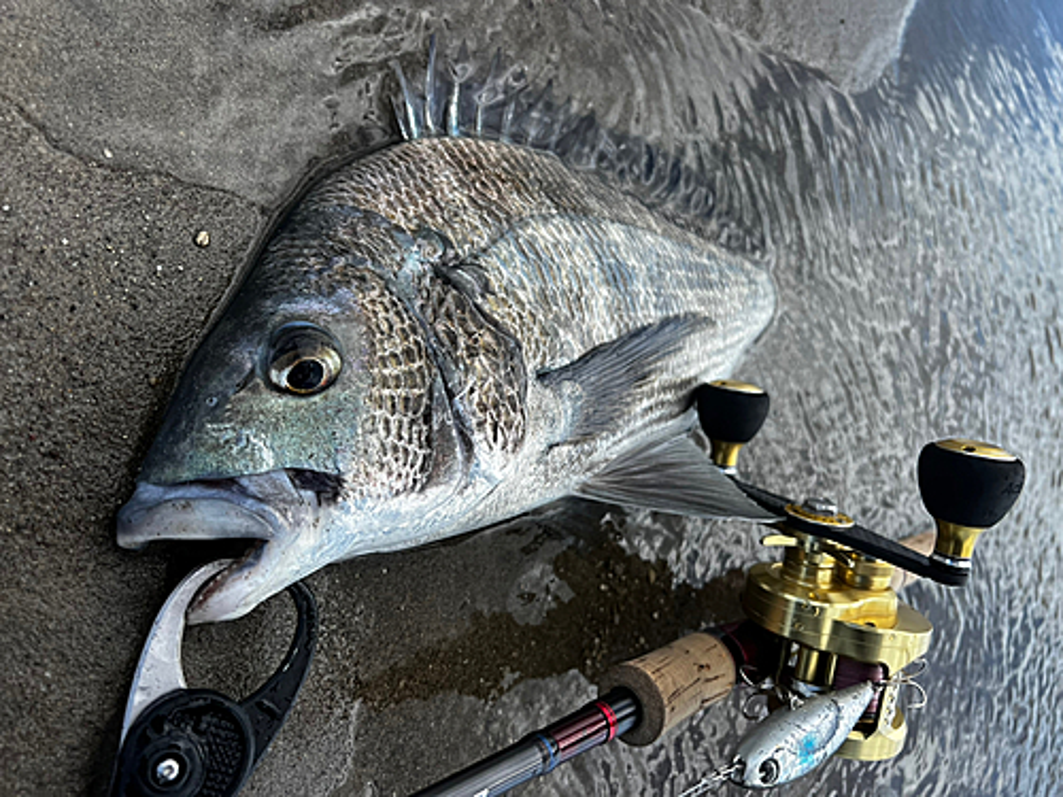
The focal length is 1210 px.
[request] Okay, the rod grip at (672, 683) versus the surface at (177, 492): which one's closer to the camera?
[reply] The surface at (177, 492) is nearer the lens.
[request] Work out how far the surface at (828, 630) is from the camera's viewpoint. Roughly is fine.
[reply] The camera is 17 inches from the surface at (828, 630).
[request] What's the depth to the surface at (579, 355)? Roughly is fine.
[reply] Depth: 16 inches.
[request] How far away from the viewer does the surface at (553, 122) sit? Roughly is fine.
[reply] Close to 17 inches.
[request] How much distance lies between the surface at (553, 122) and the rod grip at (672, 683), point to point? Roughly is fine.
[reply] Just about 8 inches.
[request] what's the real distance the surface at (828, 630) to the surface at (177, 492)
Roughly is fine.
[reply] Around 9 inches, point to point.
